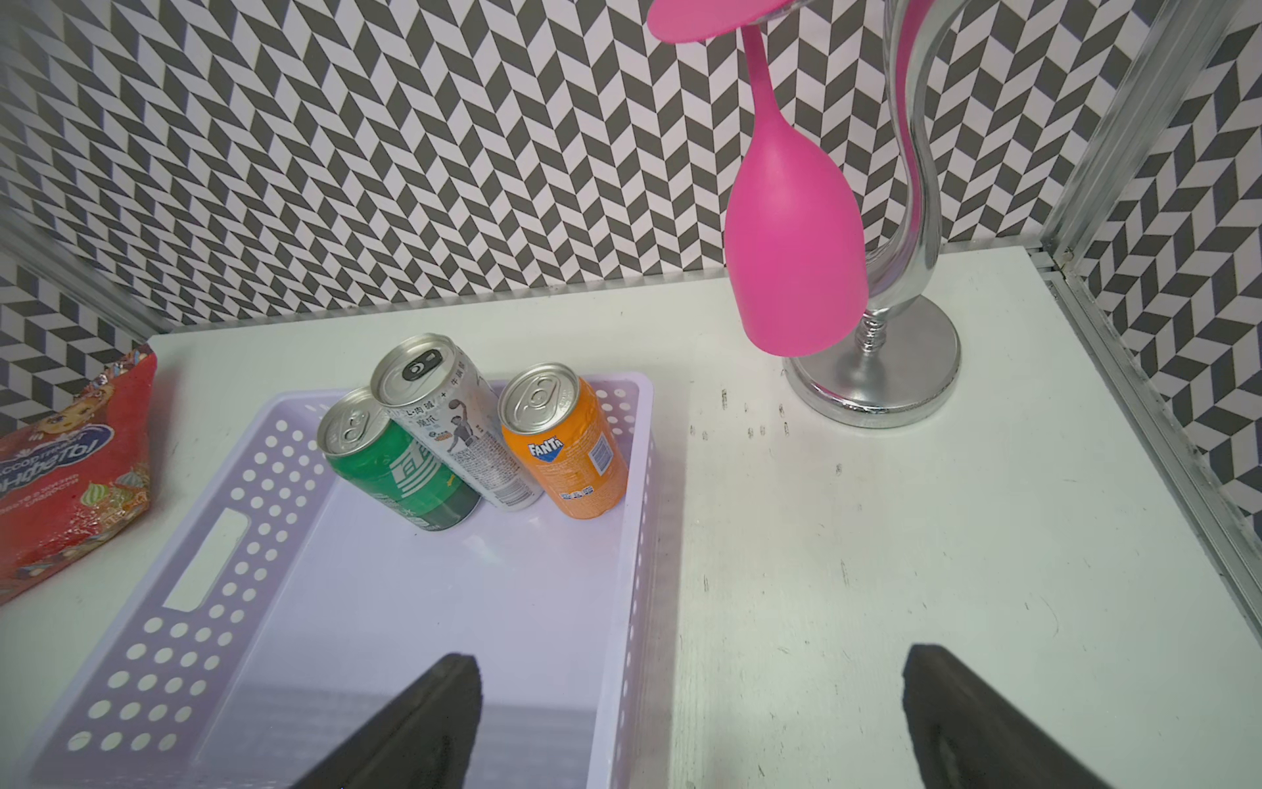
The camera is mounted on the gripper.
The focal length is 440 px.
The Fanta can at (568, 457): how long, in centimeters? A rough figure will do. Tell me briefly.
At full length, the Fanta can at (568, 457) measures close to 12 cm.
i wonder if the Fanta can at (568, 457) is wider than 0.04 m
yes
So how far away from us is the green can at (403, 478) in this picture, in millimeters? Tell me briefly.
Along the camera's viewing axis, the green can at (403, 478) is 311 mm out.
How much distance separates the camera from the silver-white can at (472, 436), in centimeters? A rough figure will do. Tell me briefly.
The silver-white can at (472, 436) lies at roughly 30 cm from the camera.
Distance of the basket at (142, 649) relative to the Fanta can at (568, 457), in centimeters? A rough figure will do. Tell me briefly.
The Fanta can at (568, 457) and the basket at (142, 649) sit about 31 cm from each other.
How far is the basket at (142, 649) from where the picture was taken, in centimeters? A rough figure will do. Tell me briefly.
The range from the camera to the basket at (142, 649) is 29 cm.
